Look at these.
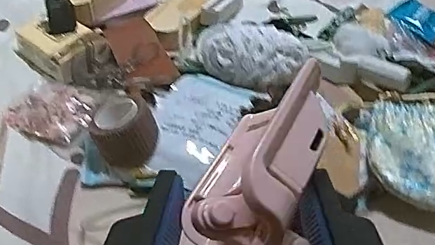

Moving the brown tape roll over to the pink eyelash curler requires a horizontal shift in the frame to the right.
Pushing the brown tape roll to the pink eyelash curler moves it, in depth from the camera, closer
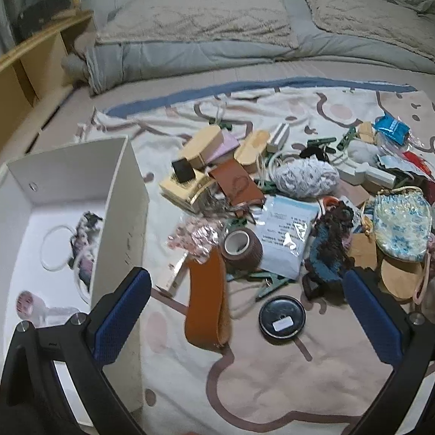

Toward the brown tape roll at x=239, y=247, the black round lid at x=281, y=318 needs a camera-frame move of 4.2 cm to the left, 6.9 cm up and 2.8 cm forward.
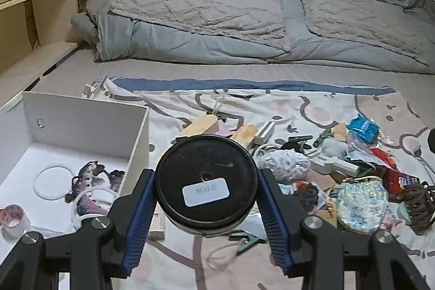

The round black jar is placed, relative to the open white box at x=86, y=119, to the right in this shot.
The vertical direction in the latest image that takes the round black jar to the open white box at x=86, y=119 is up.
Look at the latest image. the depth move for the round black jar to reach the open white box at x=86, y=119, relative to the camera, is farther
